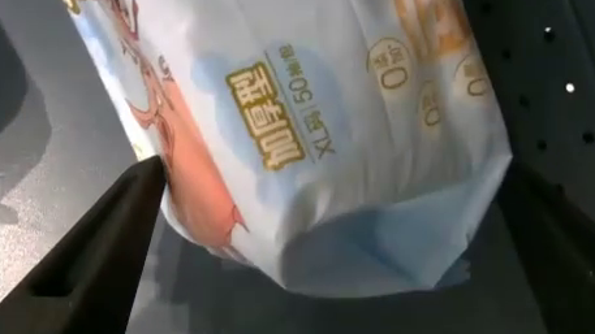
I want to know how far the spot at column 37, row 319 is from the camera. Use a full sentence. Along the camera's viewing axis, the spot at column 37, row 319 is 7.4 centimetres out.
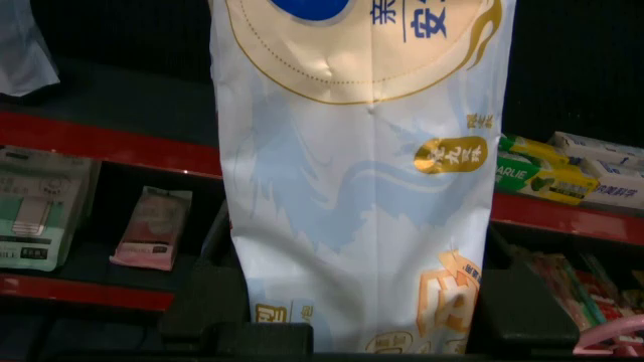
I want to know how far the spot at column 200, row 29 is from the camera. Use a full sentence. Along the camera's viewing axis, the spot at column 200, row 29 is 48.5 centimetres out.
